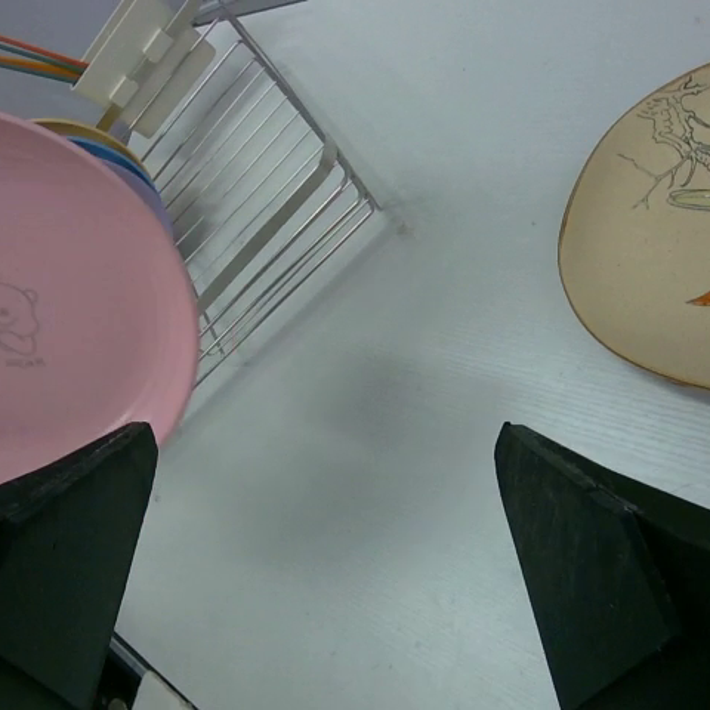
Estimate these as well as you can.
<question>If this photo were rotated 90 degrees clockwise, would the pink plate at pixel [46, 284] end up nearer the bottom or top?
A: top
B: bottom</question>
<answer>A</answer>
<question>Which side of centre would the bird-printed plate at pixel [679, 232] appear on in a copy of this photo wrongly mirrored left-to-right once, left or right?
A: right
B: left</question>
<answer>B</answer>
